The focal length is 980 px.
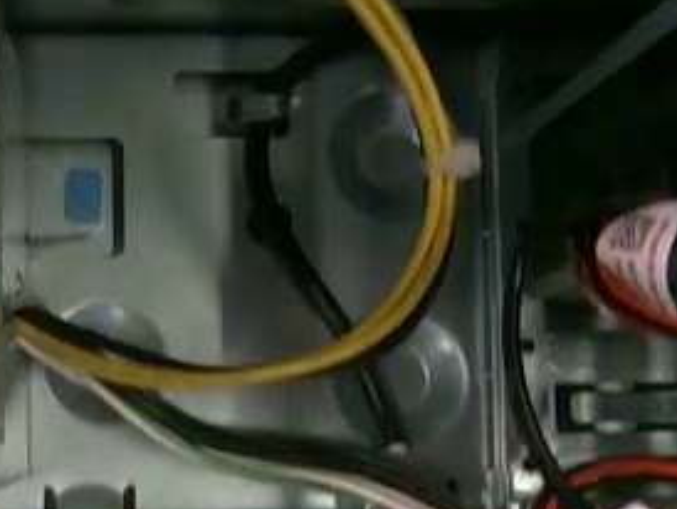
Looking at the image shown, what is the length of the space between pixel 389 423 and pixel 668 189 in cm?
8.1

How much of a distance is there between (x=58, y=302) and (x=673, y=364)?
13.7cm

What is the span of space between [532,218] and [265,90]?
2.57 inches

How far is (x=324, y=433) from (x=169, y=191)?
0.064 m

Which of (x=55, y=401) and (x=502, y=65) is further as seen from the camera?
(x=502, y=65)

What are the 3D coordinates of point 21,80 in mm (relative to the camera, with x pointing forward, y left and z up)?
(214, 69, 39)

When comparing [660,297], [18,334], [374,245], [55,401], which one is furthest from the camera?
[374,245]

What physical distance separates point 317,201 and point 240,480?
0.065m

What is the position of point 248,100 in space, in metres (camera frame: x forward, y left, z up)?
(0.225, 0.021, 0.034)

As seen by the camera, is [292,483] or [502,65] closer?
[292,483]

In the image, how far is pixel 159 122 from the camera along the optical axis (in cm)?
22.4

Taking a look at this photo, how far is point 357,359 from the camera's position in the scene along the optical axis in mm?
170

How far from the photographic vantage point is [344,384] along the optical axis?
0.726 ft

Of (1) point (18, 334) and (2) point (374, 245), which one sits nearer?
(1) point (18, 334)

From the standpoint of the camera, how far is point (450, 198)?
0.512 ft

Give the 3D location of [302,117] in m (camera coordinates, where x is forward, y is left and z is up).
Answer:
(0.231, 0.009, 0.031)

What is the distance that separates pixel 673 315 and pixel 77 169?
126mm

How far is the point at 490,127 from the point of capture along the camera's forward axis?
235mm

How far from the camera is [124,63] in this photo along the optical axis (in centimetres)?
22.5

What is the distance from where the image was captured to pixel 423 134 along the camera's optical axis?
0.505 feet

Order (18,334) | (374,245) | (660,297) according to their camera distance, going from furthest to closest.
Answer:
1. (374,245)
2. (18,334)
3. (660,297)

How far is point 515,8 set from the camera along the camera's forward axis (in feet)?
0.733

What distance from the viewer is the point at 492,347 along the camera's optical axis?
0.225m
